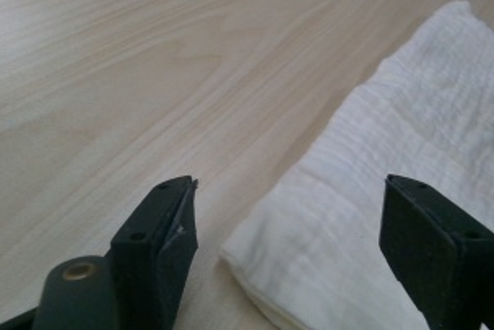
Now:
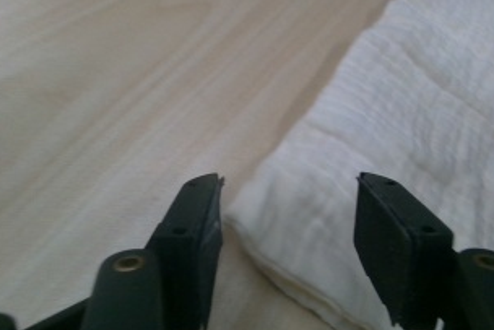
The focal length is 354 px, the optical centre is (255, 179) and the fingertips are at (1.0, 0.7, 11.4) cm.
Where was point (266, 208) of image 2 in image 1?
[258, 243]
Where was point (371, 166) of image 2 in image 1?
[355, 210]
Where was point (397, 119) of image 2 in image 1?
[381, 168]
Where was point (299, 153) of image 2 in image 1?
[291, 195]
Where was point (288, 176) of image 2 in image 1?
[279, 215]
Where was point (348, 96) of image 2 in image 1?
[338, 146]
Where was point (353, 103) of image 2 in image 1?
[342, 152]
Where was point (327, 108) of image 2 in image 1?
[318, 155]
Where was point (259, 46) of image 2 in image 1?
[262, 96]
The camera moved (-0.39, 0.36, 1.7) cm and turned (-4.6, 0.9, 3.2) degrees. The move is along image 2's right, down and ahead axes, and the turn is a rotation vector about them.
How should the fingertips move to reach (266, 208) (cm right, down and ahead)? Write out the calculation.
Match in image 1: (258, 243)
Lens distortion: small
Corrected for the turn = (258, 243) rotated by (4.6, -0.9, -3.2) degrees = (255, 214)
Disparity in x = 255 − 266 = -11 px
Pixels from centre = 255 − 255 = 0 px
Depth = (focal length × move right − pixels from centre × move ahead) ÷ disparity = (354 × (-0.39) − 0 × 1.7) ÷ (-11) = (-138.06 − 0) ÷ (-11) = -138.06 ÷ (-11) = 12.6 cm
Right of the camera = (x − centre x) × depth ÷ focal length = (266 − 255) × 12.6 ÷ 354 = 0.4 cm
Down from the camera = (y − centre y) × depth ÷ focal length = (208 − 179) × 12.6 ÷ 354 = 1.0 cm
Offset = (right, down, depth) − fingertips = (0.4, 1.0, 12.6) − (1.0, 0.7, 11.4) = (-0.6, 0.3, 1.2) cm
Is that point where the fingertips would close? maybe
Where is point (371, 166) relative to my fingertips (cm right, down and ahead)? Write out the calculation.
Match in image 1: (355, 210)
Lens distortion: small
Corrected for the turn = (355, 210) rotated by (4.6, -0.9, -3.2) degrees = (349, 176)
Disparity in x = 349 − 371 = -22 px
Pixels from centre = 349 − 255 = 94 px
Depth = (focal length × move right − pixels from centre × move ahead) ÷ disparity = (354 × (-0.39) − 94 × 1.7) ÷ (-22) = (-138.06 − 159.8) ÷ (-22) = -297.86 ÷ (-22) = 13.5 cm
Right of the camera = (x − centre x) × depth ÷ focal length = (371 − 255) × 13.5 ÷ 354 = 4.4 cm
Down from the camera = (y − centre y) × depth ÷ focal length = (166 − 179) × 13.5 ÷ 354 = -0.5 cm
Offset = (right, down, depth) − fingertips = (4.4, -0.5, 13.5) − (1.0, 0.7, 11.4) = (3.4, -1.2, 2.1) cm
Is that point where the fingertips would close? no
